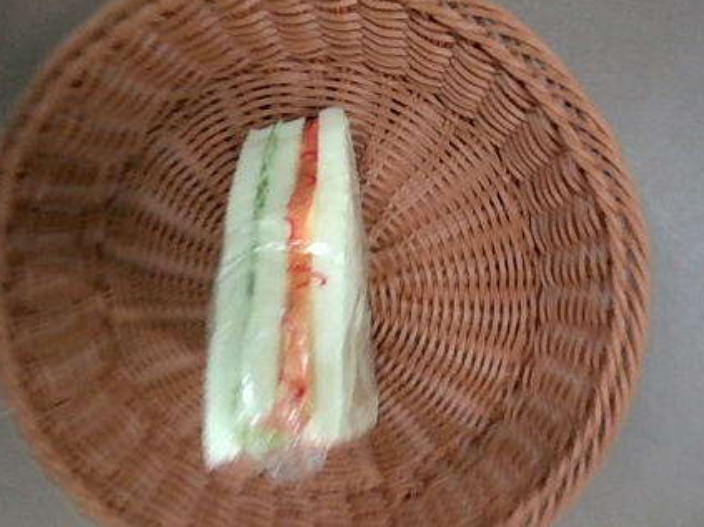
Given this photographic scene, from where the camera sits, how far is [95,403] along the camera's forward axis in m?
0.323

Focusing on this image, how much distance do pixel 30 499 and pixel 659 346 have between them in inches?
14.09

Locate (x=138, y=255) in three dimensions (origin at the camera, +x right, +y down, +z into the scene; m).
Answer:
(-0.105, -0.004, 0.325)

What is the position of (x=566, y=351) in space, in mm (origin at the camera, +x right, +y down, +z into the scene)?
(99, 41, 292)

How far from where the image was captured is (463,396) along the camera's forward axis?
320mm

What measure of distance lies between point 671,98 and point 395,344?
175 millimetres

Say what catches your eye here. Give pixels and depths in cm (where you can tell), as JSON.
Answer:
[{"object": "clear-wrapped triangular sandwich", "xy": [287, 295]}, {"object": "round reddish-brown wicker basket", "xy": [550, 172], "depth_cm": 27.6}]

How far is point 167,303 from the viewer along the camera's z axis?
12.92 inches

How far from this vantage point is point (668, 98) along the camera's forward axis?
11.78 inches

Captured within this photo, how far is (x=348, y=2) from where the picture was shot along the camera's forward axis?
0.268 metres

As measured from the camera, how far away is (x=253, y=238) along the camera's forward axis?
248 mm

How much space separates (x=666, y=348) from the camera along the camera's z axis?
1.045 ft

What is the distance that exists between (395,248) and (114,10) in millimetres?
154

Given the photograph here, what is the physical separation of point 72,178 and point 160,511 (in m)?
0.165

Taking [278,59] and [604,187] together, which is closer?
[604,187]

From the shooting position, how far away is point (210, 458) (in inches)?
8.44

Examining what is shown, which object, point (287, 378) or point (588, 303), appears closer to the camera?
point (287, 378)
